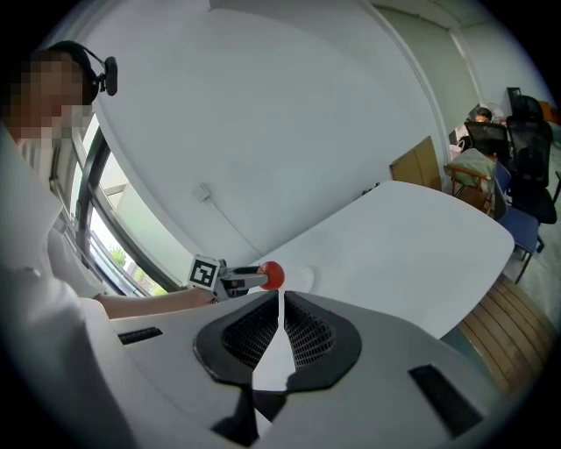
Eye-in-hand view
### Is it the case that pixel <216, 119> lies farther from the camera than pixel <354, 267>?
Yes

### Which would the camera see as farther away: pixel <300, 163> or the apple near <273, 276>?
Pixel <300, 163>

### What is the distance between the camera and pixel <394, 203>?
41.3 cm

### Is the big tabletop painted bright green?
No, it's white.

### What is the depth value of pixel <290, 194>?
70.5 cm

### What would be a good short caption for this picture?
Gripper holding a red ball-shaped object by a white table

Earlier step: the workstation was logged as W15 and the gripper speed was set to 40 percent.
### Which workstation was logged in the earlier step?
The workstation was logged as W15.

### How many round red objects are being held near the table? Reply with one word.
One

